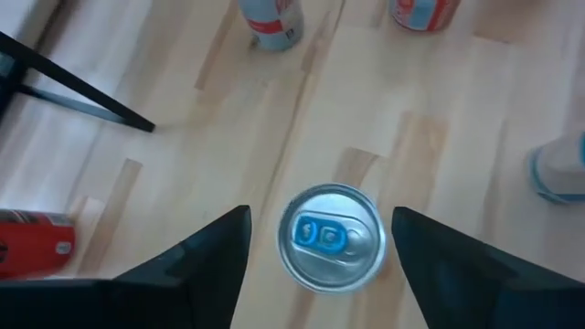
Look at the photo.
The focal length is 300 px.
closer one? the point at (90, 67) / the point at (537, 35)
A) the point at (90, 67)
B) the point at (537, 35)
B)
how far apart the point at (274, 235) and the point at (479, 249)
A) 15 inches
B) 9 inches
B)
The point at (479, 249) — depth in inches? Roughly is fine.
3 inches
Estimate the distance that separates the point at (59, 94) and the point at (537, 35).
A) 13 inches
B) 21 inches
B)
